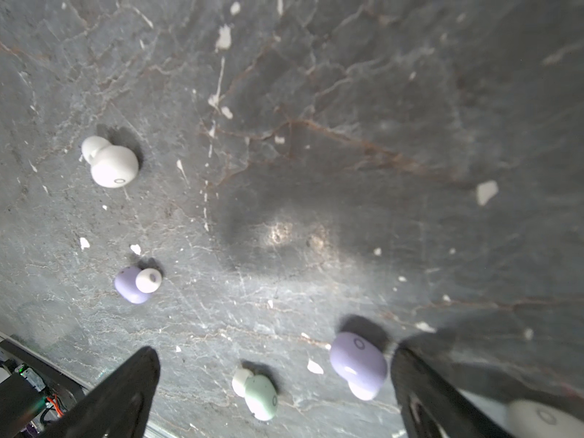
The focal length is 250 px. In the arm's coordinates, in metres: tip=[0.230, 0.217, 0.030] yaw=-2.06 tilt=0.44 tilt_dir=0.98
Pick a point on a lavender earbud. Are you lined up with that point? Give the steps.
Lavender earbud: pixel (358, 362)
Spot straight below the gripper: (293, 320)
Error right in the image: about 0.030 m
Error up in the image: about 0.001 m
Image right, in the arm's axes = (cos(yaw), sin(yaw)) = (cos(-2.06), sin(-2.06)) = (-0.470, -0.883)
Image up, in the arm's axes = (-sin(yaw), cos(yaw)) = (0.883, -0.470)
Move = error right * image right + error up * image up = 0.030 * (-0.470, -0.883) + 0.001 * (0.883, -0.470) = (-0.013, -0.027) m
Goal = tip + move = (0.230, 0.217) + (-0.013, -0.027) = (0.217, 0.190) m
Distance to move = sqrt((-0.013)^2 + (-0.027)^2) = 0.030 m
Lined up (within 0.02 m)? 0.030 >= 0.02, so no
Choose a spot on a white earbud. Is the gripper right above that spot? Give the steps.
White earbud: pixel (113, 161)
Spot straight below the gripper: (293, 320)
Error right in the image: about -0.076 m
Error up in the image: about 0.064 m
Image right, in the arm's axes = (cos(yaw), sin(yaw)) = (cos(-2.06), sin(-2.06)) = (-0.470, -0.883)
Image up, in the arm's axes = (-sin(yaw), cos(yaw)) = (0.883, -0.470)
Move = error right * image right + error up * image up = -0.076 * (-0.470, -0.883) + 0.064 * (0.883, -0.470) = (0.092, 0.037) m
Goal = tip + move = (0.230, 0.217) + (0.092, 0.037) = (0.322, 0.254) m
Distance to move = sqrt(0.092^2 + 0.037^2) = 0.099 m
Lined up (within 0.02 m)? 0.099 >= 0.02, so no
